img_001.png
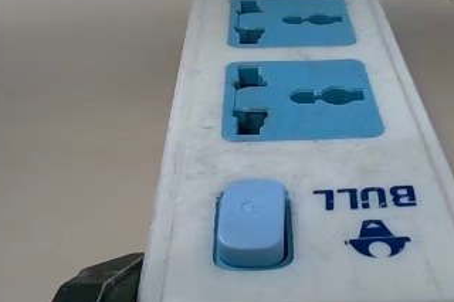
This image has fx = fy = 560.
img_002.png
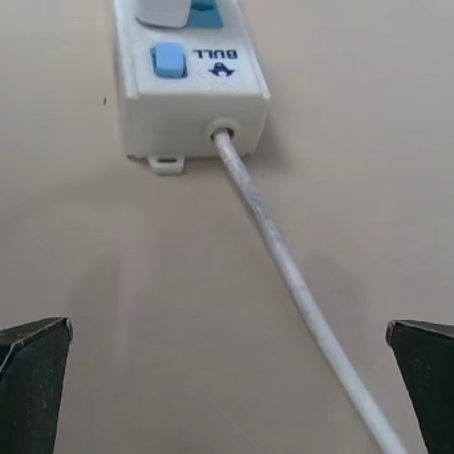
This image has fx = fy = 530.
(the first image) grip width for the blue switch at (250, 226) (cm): 1
